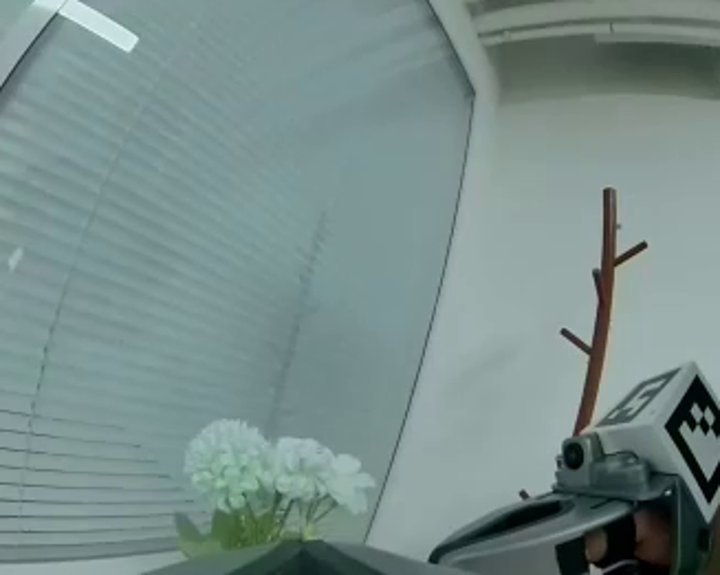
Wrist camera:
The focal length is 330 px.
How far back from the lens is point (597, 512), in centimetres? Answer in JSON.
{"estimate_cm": 12.8}
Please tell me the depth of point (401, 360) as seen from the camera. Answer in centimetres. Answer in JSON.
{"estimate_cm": 93.5}
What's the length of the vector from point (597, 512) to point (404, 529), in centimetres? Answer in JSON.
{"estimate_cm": 94.1}
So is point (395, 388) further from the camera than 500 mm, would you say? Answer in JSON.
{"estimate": true}
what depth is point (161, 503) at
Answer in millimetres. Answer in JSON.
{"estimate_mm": 363}
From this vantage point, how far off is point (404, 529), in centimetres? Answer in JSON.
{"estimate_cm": 83.8}
